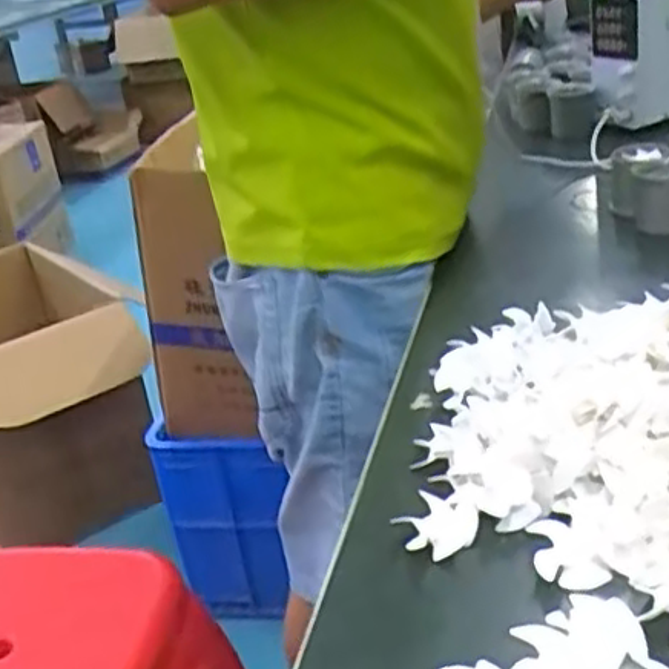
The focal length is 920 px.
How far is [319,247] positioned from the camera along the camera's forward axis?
709mm

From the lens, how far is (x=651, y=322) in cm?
50.9

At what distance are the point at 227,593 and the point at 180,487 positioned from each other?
0.216 metres

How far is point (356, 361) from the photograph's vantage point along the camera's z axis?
2.431 ft

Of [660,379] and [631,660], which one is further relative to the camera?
[660,379]

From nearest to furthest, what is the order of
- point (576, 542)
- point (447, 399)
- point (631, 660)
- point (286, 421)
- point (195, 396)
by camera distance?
point (631, 660)
point (576, 542)
point (447, 399)
point (286, 421)
point (195, 396)

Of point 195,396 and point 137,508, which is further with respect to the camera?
point 137,508

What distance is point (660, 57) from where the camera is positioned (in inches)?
38.55

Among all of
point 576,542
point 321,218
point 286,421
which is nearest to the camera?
point 576,542

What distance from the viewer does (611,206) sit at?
2.665 feet

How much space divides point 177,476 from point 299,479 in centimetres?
58.2

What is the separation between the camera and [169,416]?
4.257ft

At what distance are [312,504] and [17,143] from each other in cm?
189.4

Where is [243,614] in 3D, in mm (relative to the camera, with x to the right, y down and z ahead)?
(-148, 454, 1487)

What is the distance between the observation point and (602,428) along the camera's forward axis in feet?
1.491

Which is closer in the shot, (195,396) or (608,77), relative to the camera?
(608,77)

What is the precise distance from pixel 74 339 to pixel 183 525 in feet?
1.101

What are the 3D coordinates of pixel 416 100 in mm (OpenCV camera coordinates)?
(66, -189, 748)

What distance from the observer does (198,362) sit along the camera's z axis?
1.233m

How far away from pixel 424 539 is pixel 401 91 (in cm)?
40.6

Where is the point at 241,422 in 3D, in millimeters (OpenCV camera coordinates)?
(-130, 124, 1299)

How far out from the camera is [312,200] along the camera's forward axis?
68.5cm

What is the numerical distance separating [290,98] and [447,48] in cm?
15.8
